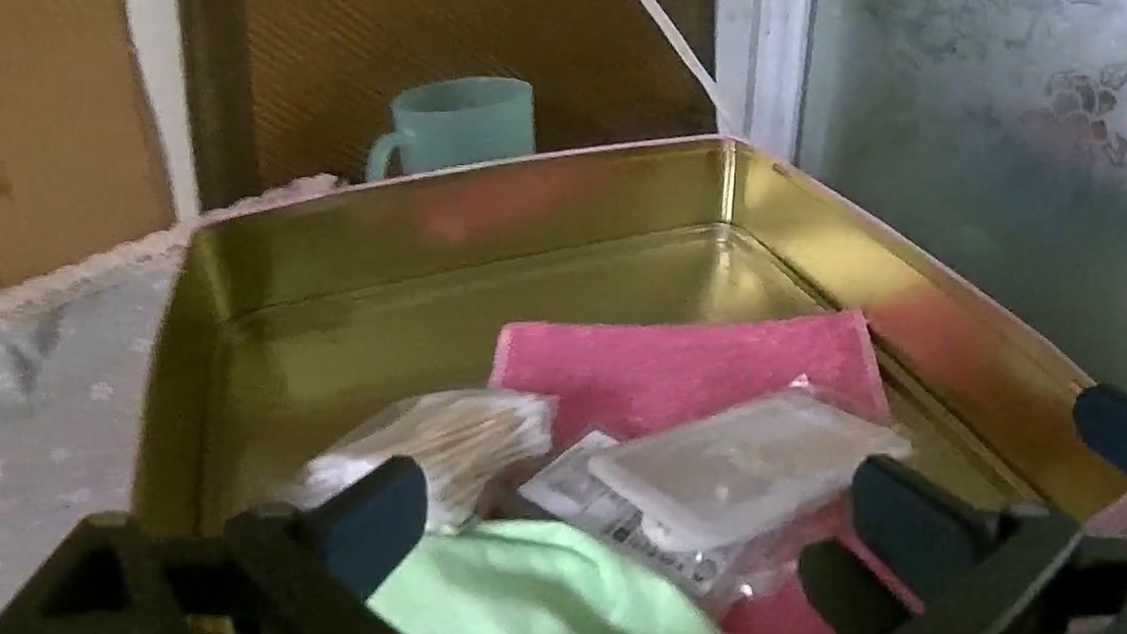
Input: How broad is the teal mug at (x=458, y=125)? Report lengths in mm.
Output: Something like 82 mm.
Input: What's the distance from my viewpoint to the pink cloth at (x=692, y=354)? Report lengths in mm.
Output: Roughly 338 mm from the viewpoint.
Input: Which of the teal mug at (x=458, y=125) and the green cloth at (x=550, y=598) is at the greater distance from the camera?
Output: That would be the teal mug.
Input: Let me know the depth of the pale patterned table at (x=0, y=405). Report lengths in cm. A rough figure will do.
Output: Roughly 29 cm.
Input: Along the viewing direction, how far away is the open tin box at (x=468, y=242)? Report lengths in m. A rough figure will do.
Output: Its depth is about 0.39 m.
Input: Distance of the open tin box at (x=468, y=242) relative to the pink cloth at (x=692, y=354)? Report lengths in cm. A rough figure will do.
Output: About 13 cm apart.
